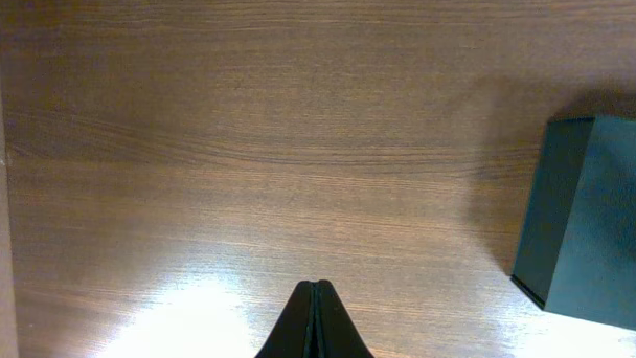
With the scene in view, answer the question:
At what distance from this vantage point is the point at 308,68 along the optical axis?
40.6cm

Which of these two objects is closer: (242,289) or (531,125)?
(531,125)

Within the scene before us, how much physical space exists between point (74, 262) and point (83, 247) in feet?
0.091

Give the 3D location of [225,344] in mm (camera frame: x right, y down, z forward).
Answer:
(-126, 226, 460)

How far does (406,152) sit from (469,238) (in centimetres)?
12.3

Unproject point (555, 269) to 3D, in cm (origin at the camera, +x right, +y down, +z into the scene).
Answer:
(21.4, 8.2, 30.3)

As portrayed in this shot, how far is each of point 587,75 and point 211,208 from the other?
459 mm

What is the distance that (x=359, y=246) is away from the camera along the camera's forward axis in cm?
41.6

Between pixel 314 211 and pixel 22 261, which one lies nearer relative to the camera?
pixel 314 211

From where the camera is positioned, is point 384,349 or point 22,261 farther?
point 22,261

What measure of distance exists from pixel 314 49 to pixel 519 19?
226mm

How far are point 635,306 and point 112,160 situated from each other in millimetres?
599

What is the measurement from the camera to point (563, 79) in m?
0.361

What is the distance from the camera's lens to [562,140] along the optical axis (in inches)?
12.91

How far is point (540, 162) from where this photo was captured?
36.5 centimetres

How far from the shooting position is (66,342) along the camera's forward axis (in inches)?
19.90

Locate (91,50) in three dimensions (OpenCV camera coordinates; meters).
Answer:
(-0.304, -0.172, 0.451)

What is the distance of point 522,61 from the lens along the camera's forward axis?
366 millimetres

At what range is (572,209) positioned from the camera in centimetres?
29.5

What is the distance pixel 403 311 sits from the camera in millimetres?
415

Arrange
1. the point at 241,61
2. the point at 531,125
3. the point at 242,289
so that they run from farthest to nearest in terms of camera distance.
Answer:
the point at 242,289, the point at 241,61, the point at 531,125

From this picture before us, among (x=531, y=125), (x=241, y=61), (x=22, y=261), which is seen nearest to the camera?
(x=531, y=125)

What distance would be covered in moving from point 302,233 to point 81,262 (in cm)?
33.3
